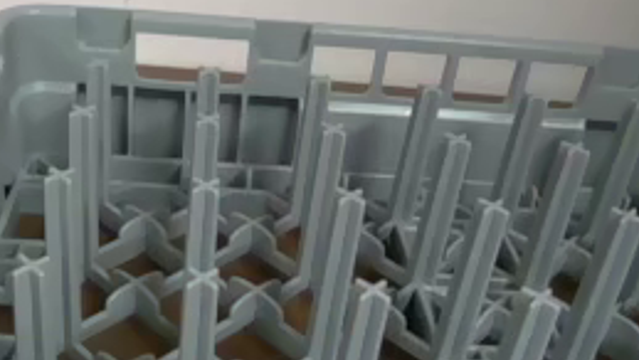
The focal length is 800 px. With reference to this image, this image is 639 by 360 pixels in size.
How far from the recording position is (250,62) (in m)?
0.438

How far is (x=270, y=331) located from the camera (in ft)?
1.144

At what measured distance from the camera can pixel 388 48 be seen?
43.9 centimetres

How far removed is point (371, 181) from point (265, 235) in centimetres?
8.6

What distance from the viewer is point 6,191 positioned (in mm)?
397

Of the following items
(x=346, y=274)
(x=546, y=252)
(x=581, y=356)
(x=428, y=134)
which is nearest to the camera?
(x=346, y=274)

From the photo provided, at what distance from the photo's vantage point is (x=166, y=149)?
45.4 cm

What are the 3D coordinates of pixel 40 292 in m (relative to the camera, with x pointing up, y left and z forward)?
(-0.036, 0.089, 0.246)

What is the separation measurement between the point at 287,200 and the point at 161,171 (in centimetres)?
7.3

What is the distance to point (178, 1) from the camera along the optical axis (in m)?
0.594

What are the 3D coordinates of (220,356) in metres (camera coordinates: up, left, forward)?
(-0.074, 0.042, 0.337)

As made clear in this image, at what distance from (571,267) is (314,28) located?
180mm

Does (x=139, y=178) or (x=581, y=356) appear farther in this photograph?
(x=139, y=178)

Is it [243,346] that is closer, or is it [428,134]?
[243,346]

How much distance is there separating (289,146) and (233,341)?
147mm

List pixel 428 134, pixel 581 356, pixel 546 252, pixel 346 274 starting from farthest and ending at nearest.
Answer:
pixel 428 134 → pixel 546 252 → pixel 581 356 → pixel 346 274

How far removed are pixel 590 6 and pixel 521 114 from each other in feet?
0.818

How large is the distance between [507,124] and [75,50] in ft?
0.778

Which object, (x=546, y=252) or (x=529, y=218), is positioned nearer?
(x=546, y=252)

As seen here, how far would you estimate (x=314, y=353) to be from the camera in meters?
0.335

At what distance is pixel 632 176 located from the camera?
1.550 ft

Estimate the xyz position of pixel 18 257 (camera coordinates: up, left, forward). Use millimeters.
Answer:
(-37, 142, 363)

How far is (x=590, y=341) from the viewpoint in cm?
35.1
